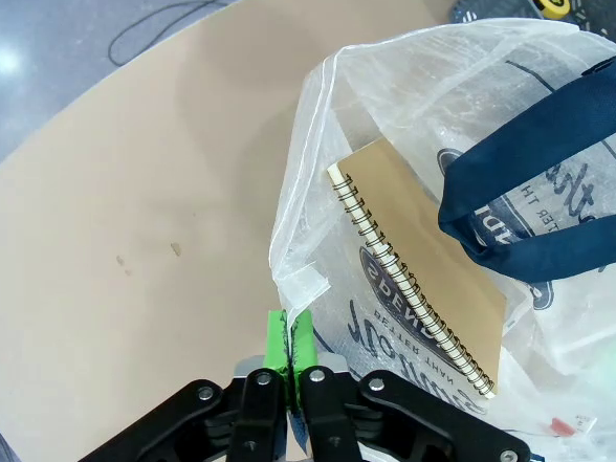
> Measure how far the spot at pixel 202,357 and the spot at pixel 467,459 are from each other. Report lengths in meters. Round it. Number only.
0.32
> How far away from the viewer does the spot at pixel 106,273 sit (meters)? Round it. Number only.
0.34
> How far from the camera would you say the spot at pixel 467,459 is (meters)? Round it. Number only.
0.07
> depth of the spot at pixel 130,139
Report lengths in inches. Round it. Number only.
13
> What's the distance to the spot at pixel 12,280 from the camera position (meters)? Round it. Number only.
0.33
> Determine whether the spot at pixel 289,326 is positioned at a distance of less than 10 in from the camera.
yes
